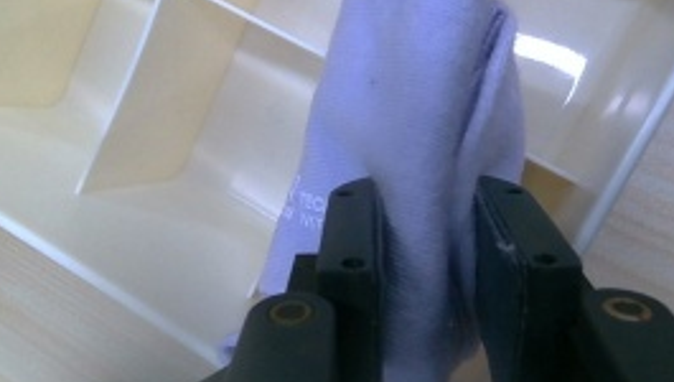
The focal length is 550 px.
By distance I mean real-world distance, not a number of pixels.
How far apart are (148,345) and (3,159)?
0.088 metres

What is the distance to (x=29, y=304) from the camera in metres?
0.226

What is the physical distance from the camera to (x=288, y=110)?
0.187 meters

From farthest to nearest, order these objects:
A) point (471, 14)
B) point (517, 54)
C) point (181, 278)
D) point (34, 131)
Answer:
point (34, 131) → point (517, 54) → point (181, 278) → point (471, 14)

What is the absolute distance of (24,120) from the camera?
18.9 centimetres

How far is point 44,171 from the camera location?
0.160 metres

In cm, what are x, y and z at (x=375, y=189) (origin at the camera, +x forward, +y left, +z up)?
(9.6, -0.7, 0.0)

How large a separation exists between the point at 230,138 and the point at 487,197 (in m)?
0.120

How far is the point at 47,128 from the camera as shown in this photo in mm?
192

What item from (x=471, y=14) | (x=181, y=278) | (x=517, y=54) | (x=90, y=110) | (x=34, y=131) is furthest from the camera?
(x=90, y=110)

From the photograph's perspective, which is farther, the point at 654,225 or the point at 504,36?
the point at 654,225

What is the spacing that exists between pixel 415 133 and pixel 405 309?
0.097ft

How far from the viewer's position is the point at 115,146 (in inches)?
6.26

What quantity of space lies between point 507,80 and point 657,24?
1.94 inches

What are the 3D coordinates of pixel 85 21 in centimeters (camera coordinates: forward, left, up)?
(20.4, 9.0, 6.1)

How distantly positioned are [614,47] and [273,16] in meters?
0.107

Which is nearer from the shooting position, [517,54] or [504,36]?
[504,36]

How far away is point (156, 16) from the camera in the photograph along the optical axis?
146 mm

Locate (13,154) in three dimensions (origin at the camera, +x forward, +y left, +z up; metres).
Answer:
(0.161, 0.090, 0.010)

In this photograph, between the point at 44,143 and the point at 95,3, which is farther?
the point at 95,3

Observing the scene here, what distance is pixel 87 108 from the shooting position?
0.685 ft

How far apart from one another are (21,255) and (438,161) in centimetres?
19.6

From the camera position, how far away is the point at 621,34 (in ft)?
0.505
